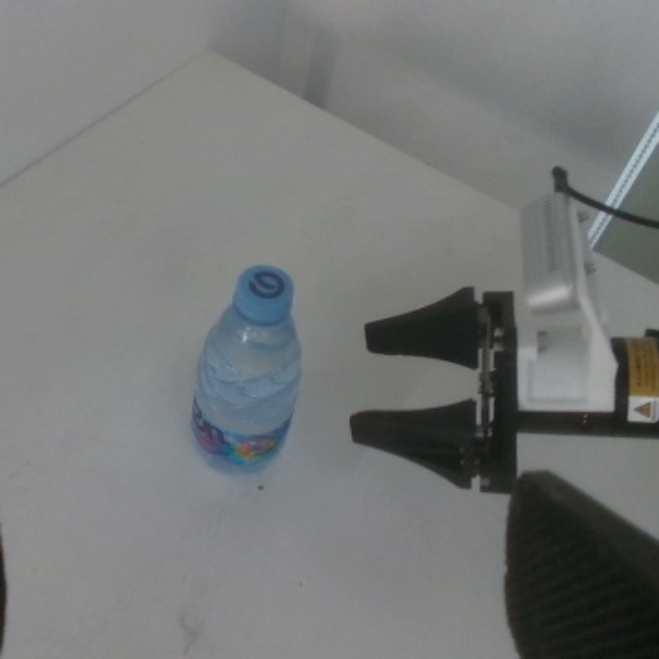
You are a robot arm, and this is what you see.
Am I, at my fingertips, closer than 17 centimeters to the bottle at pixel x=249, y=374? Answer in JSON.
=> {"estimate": false}
